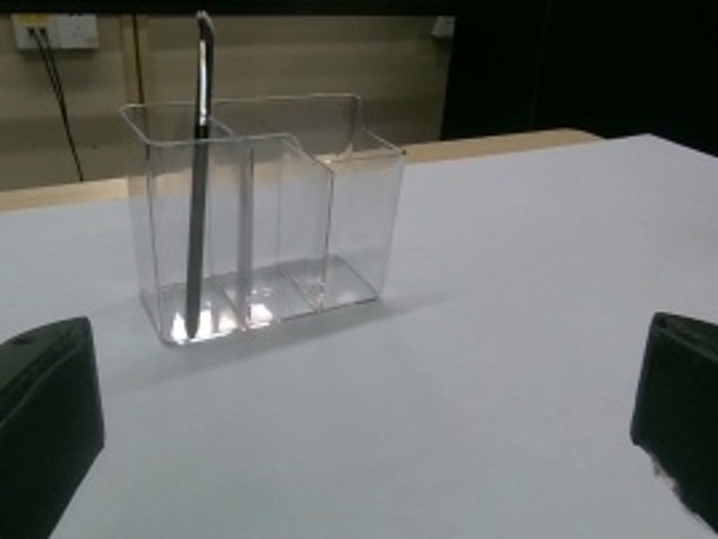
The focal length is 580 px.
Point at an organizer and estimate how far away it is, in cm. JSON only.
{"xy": [302, 172], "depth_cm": 26.2}
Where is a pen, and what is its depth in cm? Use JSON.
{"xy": [204, 62], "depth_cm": 28.0}
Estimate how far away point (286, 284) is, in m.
0.292
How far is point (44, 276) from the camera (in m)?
0.329
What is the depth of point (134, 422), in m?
0.240
